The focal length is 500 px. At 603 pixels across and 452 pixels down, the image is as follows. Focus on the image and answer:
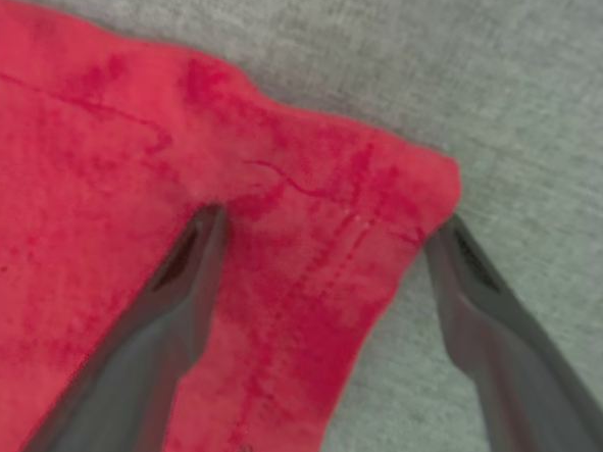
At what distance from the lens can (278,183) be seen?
0.091 m

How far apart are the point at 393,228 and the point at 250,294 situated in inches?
1.20

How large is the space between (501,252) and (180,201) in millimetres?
62

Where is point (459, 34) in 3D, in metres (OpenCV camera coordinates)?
(0.026, -0.032, 0.081)

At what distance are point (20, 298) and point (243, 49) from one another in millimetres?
67

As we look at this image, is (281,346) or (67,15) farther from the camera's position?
(281,346)

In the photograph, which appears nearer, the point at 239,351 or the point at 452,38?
the point at 452,38

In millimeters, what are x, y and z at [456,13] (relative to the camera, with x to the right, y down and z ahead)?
(25, -35, 79)

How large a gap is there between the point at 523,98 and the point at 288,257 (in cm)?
5.1

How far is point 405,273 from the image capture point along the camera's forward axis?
98 mm

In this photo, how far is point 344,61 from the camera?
8.2 centimetres

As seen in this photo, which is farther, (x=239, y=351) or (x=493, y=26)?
(x=239, y=351)

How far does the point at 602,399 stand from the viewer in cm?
10.9

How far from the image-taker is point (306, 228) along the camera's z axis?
3.66 inches

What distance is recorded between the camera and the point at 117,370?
7.0 cm

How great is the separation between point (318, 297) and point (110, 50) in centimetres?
5.7

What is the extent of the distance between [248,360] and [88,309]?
0.034m

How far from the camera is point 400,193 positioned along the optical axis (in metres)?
0.088

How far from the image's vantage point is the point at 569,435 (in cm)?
6.2

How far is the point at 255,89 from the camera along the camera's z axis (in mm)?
83

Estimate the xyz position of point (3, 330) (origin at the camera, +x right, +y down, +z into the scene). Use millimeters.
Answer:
(-61, 21, 105)
